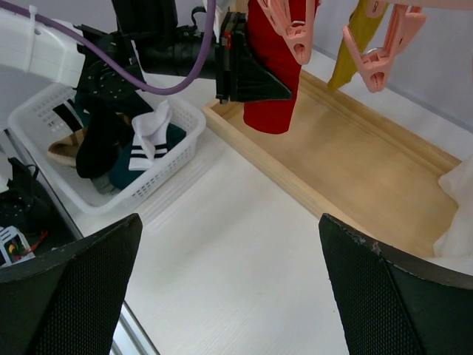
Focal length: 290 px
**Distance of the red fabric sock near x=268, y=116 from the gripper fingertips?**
Estimated at 30.9 centimeters.

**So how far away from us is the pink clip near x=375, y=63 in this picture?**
It's roughly 20.4 centimeters from the lens.

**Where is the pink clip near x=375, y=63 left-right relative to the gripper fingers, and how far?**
Roughly 10.3 centimeters right for the pink clip near x=375, y=63.

